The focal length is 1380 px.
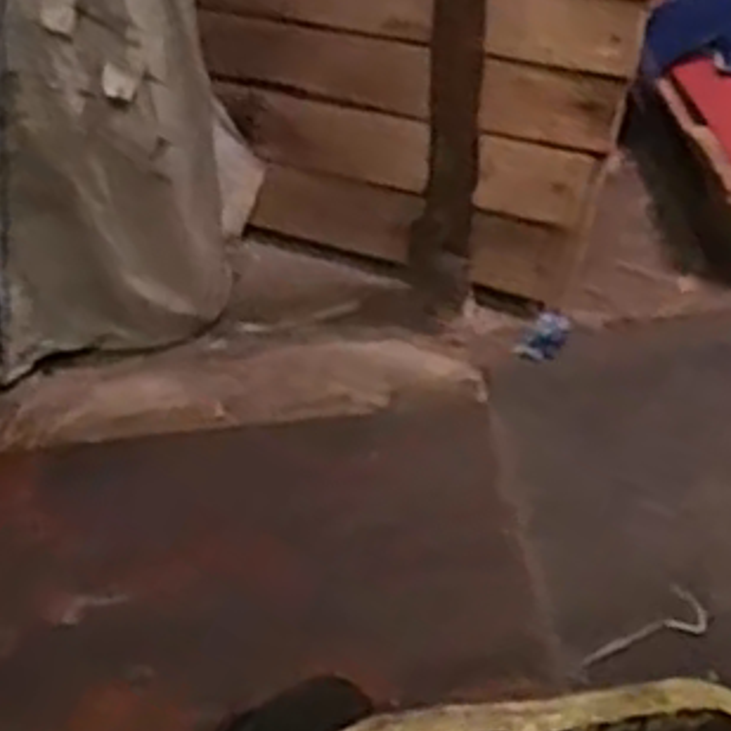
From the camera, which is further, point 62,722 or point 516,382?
point 516,382

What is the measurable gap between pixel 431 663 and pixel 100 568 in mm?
325

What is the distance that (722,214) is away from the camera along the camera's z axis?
185.3 cm

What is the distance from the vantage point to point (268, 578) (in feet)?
4.20

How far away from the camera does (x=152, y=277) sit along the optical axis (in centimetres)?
161.6

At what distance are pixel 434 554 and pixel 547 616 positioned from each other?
0.12 meters

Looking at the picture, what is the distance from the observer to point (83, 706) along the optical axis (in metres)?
1.26

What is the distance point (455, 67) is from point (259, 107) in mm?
552

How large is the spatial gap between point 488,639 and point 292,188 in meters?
0.95

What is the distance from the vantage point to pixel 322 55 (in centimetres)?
200.4

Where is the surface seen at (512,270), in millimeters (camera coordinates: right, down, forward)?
(178, -115, 1669)

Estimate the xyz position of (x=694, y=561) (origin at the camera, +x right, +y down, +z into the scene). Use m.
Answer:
(0.310, 0.185, 1.288)

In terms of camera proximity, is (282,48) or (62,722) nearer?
(62,722)

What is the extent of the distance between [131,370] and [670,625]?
722 mm

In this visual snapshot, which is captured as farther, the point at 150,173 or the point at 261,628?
the point at 150,173

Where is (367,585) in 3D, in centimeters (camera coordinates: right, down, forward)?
(0.2, 20.8, 129.6)

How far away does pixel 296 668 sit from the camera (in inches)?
50.72

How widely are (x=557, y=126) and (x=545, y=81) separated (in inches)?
2.54

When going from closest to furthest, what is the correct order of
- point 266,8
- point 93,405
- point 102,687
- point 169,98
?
point 102,687, point 169,98, point 93,405, point 266,8

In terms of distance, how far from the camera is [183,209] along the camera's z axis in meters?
1.57

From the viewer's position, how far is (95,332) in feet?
5.34

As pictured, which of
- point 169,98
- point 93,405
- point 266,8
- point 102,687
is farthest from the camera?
point 266,8

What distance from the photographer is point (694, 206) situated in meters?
1.91
